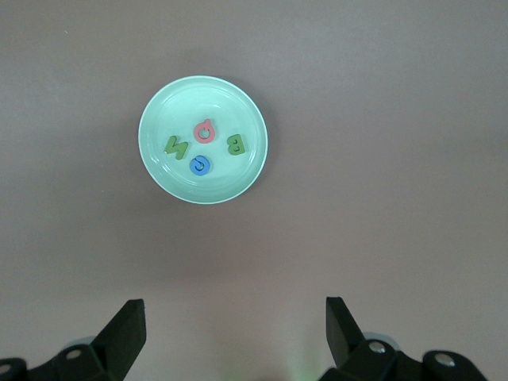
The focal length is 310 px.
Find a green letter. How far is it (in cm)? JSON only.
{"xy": [235, 143], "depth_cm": 48.7}
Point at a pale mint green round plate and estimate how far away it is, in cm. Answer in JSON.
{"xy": [180, 113], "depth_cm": 47.5}
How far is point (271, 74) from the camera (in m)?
0.461
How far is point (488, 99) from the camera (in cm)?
47.3
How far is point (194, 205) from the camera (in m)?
0.526
